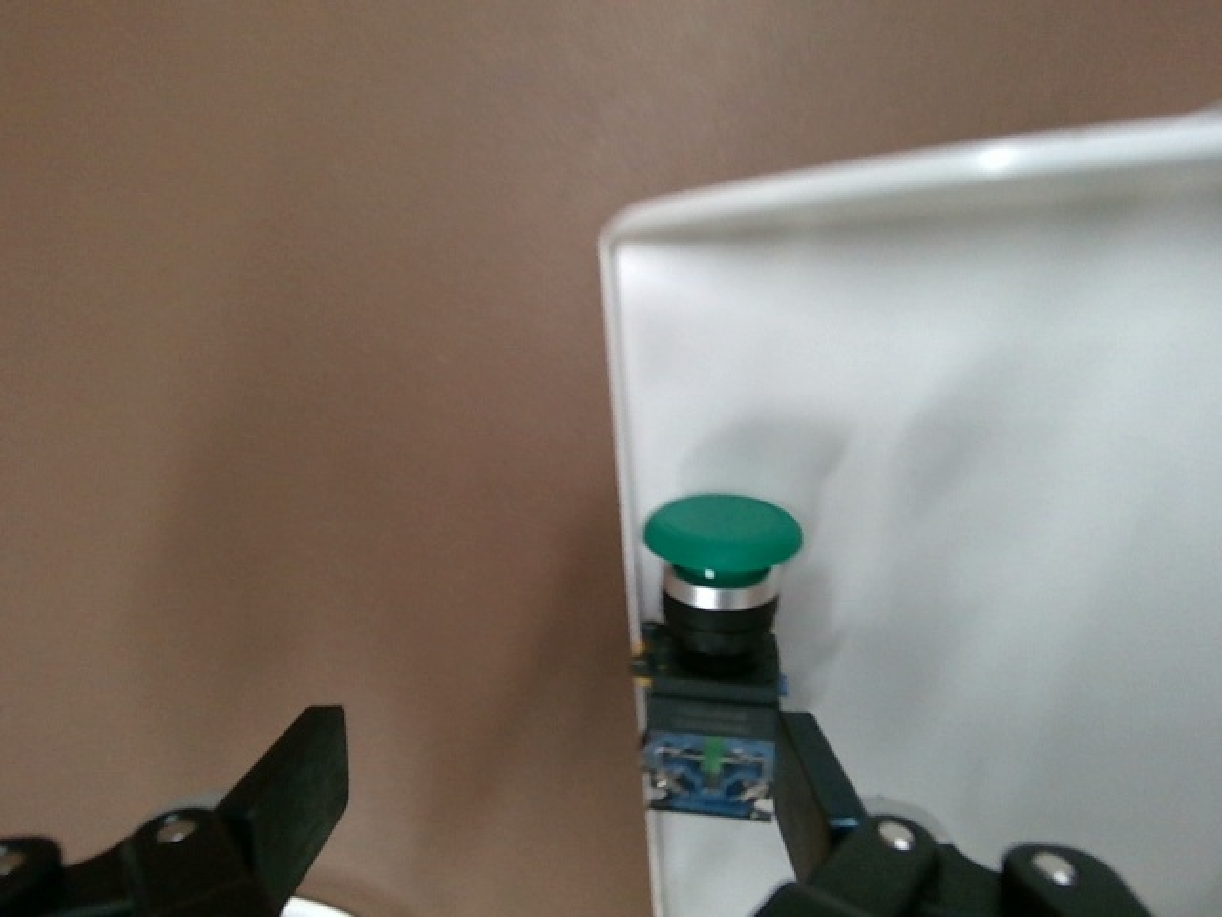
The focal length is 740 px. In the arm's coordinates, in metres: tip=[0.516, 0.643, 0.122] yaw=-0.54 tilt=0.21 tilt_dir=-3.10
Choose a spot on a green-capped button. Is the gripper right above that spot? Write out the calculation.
Green-capped button: at (722, 539)
Where the gripper would land: (638, 552)
Offset right in the image: about 0.032 m
Offset up in the image: about 0.040 m
Image right, in the arm's axes = (cos(yaw), sin(yaw)) = (cos(-0.54), sin(-0.54)) = (0.858, -0.514)
Image up, in the arm's axes = (-sin(yaw), cos(yaw)) = (0.514, 0.858)
Move = offset right * image right + offset up * image up = 0.032 * (0.858, -0.514) + 0.040 * (0.514, 0.858) = (0.048, 0.018) m
Goal = tip + move = (0.516, 0.643) + (0.048, 0.018) = (0.564, 0.661) m
Length of the move = sqrt(0.048^2 + 0.018^2) = 0.051 m
Lined up (within 0.02 m)? 0.051 >= 0.02, so no
